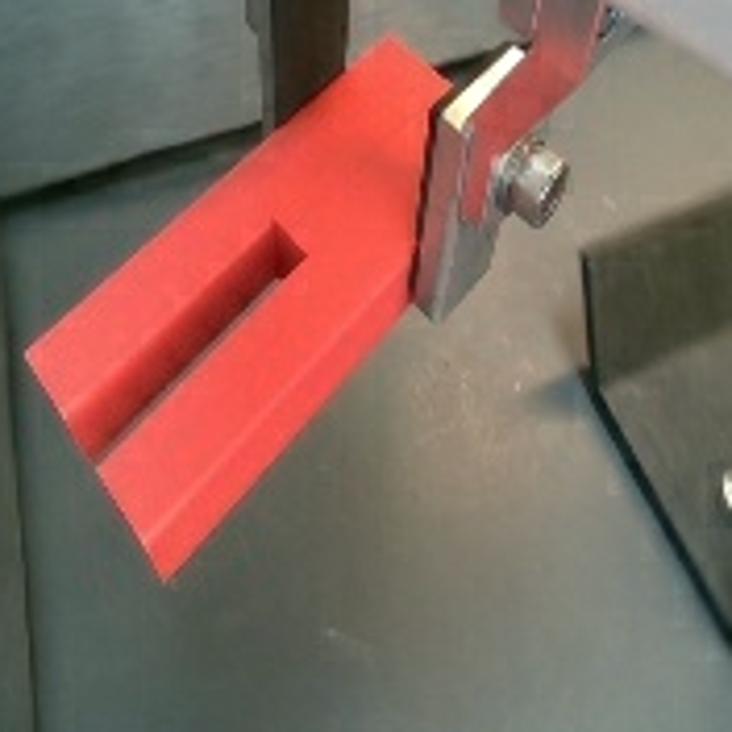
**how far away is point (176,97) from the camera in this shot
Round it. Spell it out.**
Twenty-eight centimetres

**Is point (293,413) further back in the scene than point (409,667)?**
No

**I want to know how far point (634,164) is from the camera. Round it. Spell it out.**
Thirty-two centimetres

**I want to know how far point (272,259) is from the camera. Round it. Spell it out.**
Fourteen centimetres

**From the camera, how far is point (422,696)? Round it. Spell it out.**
Twenty centimetres

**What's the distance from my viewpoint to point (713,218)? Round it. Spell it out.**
Twenty-five centimetres

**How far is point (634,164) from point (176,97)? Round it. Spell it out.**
Twenty-two centimetres

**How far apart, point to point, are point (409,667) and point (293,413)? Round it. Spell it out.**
Eleven centimetres

